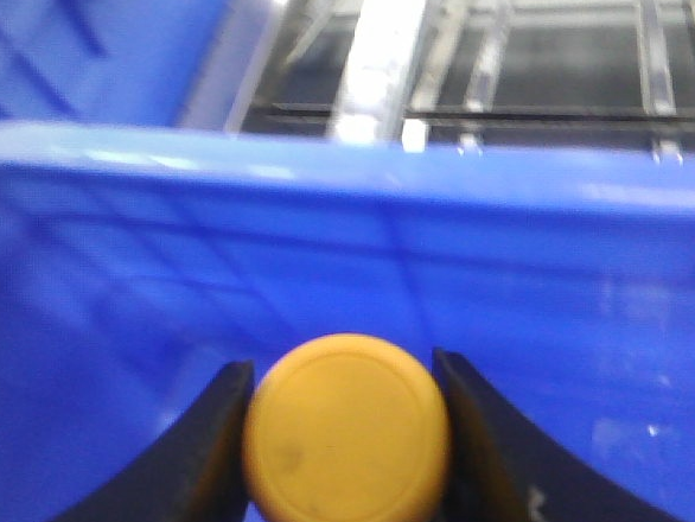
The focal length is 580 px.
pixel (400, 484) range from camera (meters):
0.09
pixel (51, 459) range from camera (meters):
0.22
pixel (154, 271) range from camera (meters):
0.21
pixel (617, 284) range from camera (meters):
0.14
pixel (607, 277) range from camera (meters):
0.14
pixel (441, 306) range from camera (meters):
0.18
